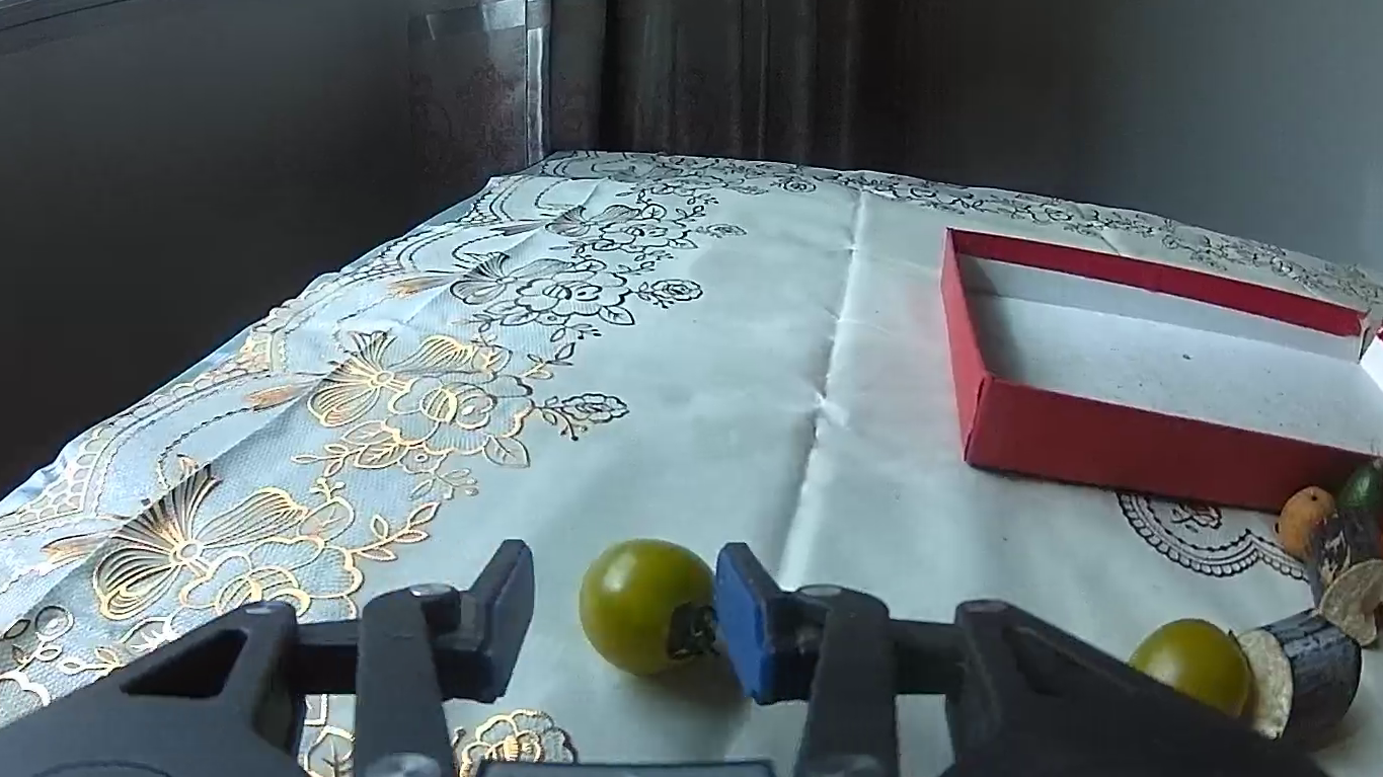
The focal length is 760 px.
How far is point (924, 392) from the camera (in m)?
0.29
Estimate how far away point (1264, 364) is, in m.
0.30
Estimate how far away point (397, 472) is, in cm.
24.8
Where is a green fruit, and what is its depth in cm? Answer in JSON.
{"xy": [644, 594], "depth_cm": 16.3}
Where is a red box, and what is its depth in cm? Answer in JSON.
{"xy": [1105, 370], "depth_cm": 30.2}
